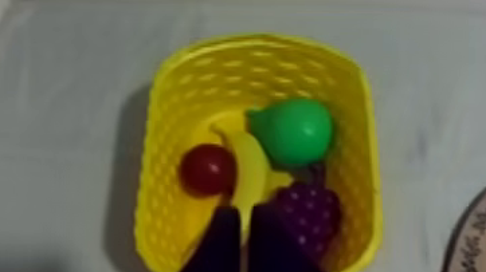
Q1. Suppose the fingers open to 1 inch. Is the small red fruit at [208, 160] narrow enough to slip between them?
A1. no

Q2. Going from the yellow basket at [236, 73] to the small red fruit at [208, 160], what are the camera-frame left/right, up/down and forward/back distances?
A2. left by 1.0 inches / down by 3.1 inches / back by 1.2 inches

